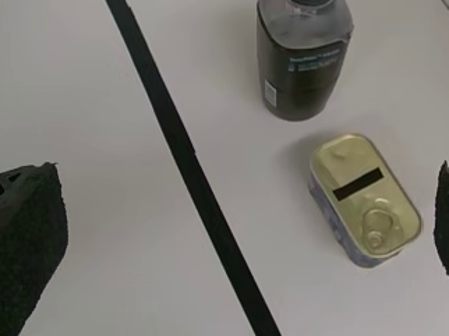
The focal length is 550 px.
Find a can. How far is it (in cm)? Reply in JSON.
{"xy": [370, 214], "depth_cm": 42.1}
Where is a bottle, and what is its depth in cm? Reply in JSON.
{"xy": [306, 25], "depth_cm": 39.0}
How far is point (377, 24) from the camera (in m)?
0.562
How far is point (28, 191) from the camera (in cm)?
10.1
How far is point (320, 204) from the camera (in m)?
0.459
